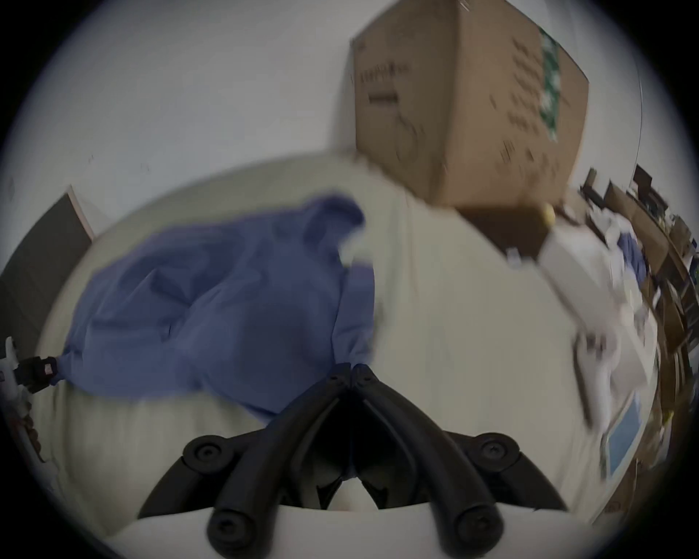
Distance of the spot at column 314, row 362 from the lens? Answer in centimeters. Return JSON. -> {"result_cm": 15.1}
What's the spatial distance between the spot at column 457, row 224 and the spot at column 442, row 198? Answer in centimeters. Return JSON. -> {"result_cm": 7.7}
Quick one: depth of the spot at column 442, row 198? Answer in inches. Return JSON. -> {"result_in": 13.2}
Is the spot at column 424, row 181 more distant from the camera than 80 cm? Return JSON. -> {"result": false}
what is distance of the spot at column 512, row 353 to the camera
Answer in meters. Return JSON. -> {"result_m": 0.145}
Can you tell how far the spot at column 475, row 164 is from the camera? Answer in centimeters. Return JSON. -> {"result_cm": 28.7}
